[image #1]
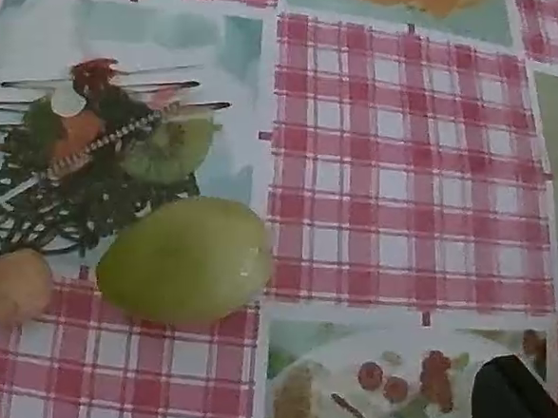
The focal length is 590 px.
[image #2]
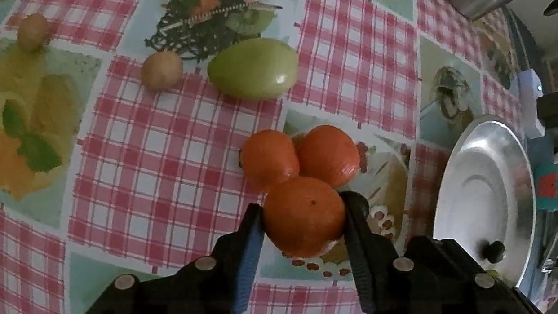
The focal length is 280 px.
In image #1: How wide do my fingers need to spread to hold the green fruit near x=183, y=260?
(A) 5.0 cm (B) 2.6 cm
A
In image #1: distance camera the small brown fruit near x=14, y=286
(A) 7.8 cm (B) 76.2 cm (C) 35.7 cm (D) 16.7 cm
D
